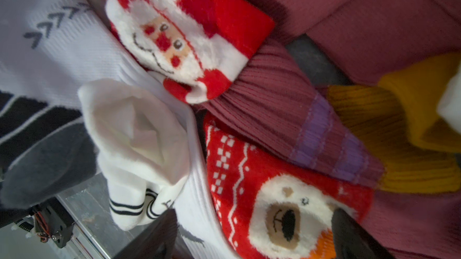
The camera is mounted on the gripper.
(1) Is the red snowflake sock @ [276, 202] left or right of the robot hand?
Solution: Right.
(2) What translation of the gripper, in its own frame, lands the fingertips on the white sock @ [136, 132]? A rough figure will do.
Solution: Left 6 cm, up 4 cm and forward 2 cm.
